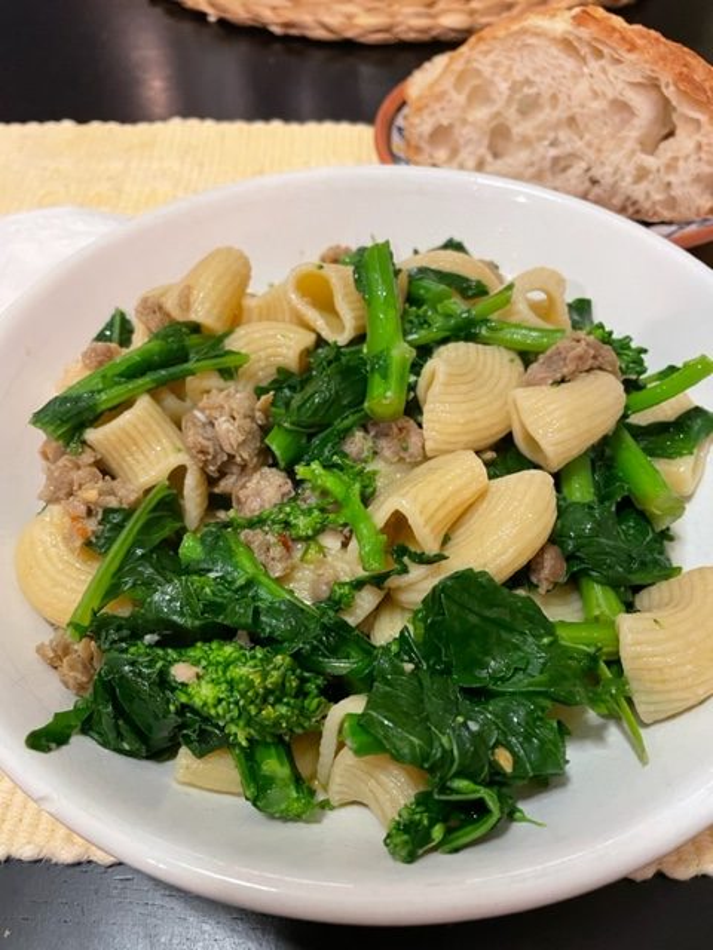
camera to the rigatoni pasta near (467, 397) distance pls
Give it in inches. Format: JSON
Answer: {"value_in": 15.7}
depth from camera for the broccoli rabe floret near (247, 690)
Give it in inches. Format: JSON
Answer: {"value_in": 13.5}
I need to know which is nearer the camera, the green leafy vegetable near (134, 379) or the broccoli rabe near (202, 714). Format: JSON
Answer: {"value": "broccoli rabe"}
Tell me how far into the scene the tube pasta near (490, 535) sits, measured from the camera. Give it in inches. Format: JSON
Answer: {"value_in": 14.9}
